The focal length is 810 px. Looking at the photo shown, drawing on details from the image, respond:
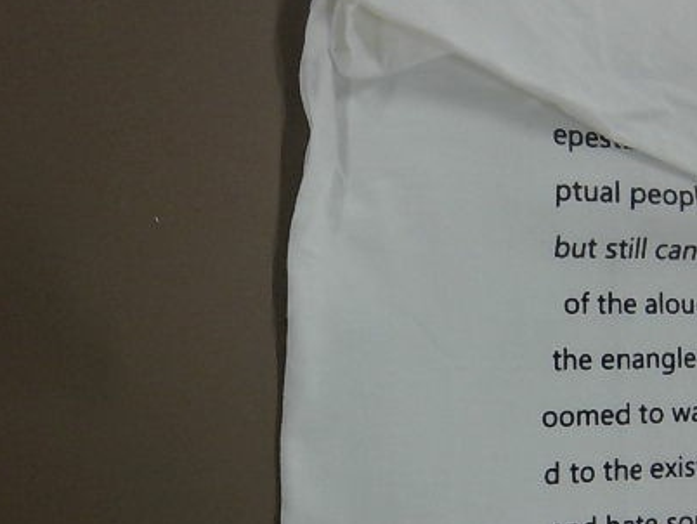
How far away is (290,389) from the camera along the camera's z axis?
0.291 m

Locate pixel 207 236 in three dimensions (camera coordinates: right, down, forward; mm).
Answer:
(-51, -9, 288)

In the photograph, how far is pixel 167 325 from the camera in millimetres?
281

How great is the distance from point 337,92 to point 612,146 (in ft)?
0.386

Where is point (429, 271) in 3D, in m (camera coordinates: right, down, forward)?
(0.031, 0.004, 0.309)

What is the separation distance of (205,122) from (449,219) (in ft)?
0.324

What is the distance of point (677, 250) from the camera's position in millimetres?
345

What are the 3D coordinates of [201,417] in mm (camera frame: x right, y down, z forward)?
(-52, 55, 283)

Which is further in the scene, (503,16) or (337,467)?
(503,16)

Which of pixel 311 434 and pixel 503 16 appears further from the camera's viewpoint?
pixel 503 16

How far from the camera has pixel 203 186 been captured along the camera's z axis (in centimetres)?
28.9

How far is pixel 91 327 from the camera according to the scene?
273mm

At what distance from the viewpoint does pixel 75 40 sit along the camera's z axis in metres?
0.279

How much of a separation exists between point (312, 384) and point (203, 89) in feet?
0.372

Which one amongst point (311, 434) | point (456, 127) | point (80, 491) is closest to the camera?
point (80, 491)

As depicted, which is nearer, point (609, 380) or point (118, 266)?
point (118, 266)

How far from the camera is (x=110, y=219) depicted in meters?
0.278

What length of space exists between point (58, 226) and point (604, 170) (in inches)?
8.38

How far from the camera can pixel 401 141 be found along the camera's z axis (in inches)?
12.16

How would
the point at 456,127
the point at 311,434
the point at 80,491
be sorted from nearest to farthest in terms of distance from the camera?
the point at 80,491 < the point at 311,434 < the point at 456,127

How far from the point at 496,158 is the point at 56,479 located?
0.201 m

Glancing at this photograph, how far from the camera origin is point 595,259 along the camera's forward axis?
13.02 inches

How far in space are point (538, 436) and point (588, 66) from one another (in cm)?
14.9
